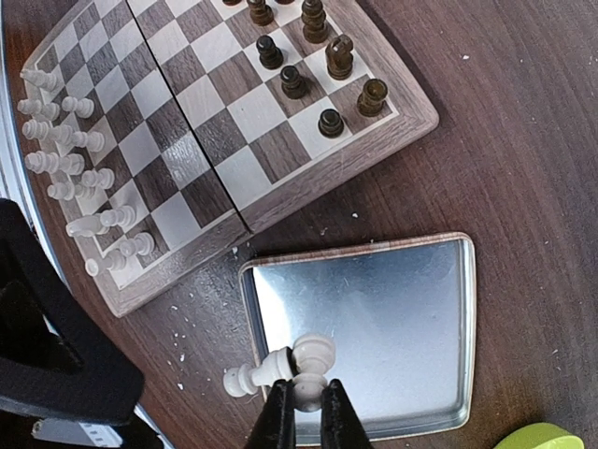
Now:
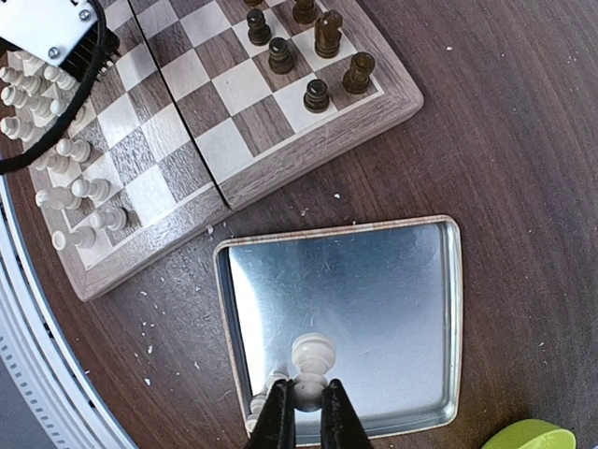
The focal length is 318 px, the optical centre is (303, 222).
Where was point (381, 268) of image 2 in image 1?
[398, 283]
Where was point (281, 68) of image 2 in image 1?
[295, 94]
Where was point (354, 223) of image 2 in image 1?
[372, 241]
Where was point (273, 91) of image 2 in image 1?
[287, 116]
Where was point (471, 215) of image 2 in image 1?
[487, 230]
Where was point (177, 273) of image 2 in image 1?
[205, 289]
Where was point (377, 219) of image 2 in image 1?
[394, 236]
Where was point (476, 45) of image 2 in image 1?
[493, 52]
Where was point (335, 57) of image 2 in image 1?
[349, 78]
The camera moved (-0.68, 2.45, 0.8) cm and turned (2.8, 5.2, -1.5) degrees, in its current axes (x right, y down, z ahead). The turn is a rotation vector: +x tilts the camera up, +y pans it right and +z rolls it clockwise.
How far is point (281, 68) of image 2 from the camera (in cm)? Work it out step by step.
Same point in image 1: (295, 94)
Lens distortion: too large to triangulate
Depth ≈ 18.0 cm
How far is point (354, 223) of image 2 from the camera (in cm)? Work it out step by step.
Same point in image 1: (372, 241)
Lens distortion: small
With the camera's turn undone = (372, 241) rotated by (-2.8, -5.2, 1.5) degrees = (342, 258)
Disparity in y = 258 − 223 = 35 px
Pixels from centre = 258 − 222 = 36 px
Depth = (focal length × move down − pixels from centre × move ahead) / disparity = (318 × 2.45 − 36 × 0.8) / 35 = (779.1 − 28.8) / 35 = 750.3 / 35 = 21.4 cm
